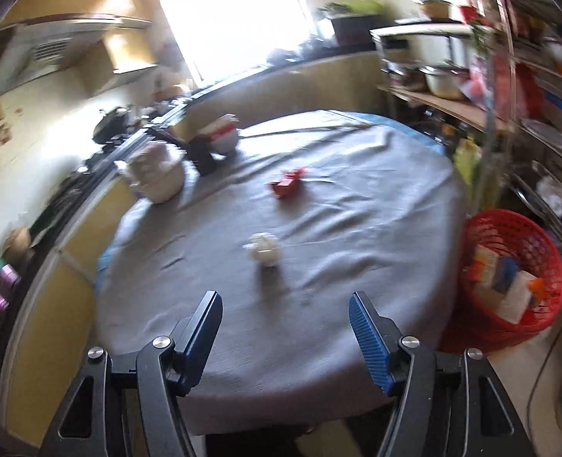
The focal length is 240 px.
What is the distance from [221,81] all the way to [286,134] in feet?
5.340

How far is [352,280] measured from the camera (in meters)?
0.269

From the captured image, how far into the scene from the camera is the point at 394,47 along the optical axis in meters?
1.224

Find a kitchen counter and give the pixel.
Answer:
(99, 182)

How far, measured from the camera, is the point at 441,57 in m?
0.902

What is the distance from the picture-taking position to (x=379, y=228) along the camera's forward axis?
31.0 centimetres

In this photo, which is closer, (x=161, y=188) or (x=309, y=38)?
(x=161, y=188)

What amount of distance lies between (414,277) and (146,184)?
2.093 feet

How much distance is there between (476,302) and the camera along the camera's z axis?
0.748ft

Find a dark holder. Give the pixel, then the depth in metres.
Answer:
(203, 154), 0.631 metres

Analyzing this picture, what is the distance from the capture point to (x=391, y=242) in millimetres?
287

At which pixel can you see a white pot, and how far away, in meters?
(160,173), 0.565 meters

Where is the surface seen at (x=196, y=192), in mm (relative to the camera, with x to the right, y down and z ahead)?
(-220, -94, 590)

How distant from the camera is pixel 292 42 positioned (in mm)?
1621

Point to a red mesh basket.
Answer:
[517,274]

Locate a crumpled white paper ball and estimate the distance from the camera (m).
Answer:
(263, 249), 0.312 m

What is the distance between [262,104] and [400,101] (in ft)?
3.030

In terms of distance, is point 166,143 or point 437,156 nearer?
point 437,156

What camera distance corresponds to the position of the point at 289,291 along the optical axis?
0.941 ft

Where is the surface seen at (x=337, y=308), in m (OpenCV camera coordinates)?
(0.062, 0.088, 0.250)

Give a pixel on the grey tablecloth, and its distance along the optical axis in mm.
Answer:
[362,208], 351 mm

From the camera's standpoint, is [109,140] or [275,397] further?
[109,140]

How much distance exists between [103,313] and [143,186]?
357mm
